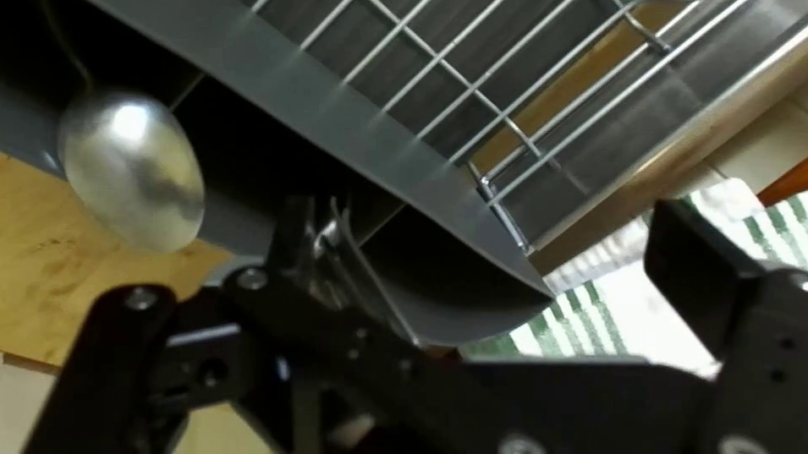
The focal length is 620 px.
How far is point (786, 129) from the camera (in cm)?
52.5
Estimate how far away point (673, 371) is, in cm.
9.4
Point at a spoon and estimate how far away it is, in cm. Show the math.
Position in the image: (134, 175)
Endpoints: (62, 164), (137, 91)
Size in the image = sqrt((137 - 62)**2 + (164 - 91)**2) = 105 px
Actual size ~ 2.9 cm
Distance = focal length * actual size / size in the image = 620 * 2.9 / 105 = 17.1 cm
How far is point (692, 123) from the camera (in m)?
0.298
